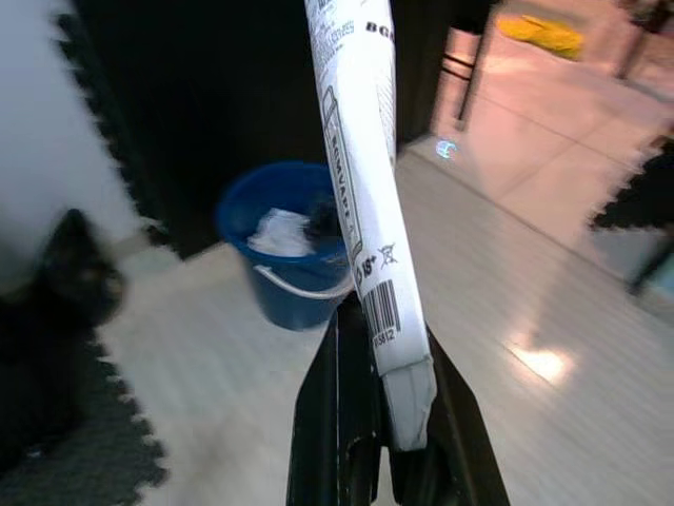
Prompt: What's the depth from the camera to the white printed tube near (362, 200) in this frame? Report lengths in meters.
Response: 0.075

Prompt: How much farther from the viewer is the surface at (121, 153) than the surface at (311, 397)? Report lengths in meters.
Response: 0.790

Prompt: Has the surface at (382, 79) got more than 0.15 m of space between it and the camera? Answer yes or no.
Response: no

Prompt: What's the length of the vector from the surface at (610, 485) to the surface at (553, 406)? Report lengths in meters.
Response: 0.151

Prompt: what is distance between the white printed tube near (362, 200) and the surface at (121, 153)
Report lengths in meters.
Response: 0.918

